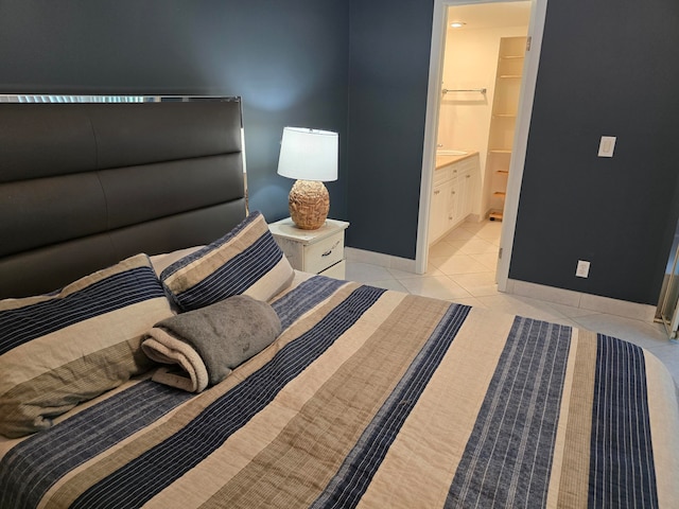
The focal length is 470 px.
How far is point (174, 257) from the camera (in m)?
2.053
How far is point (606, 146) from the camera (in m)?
3.080
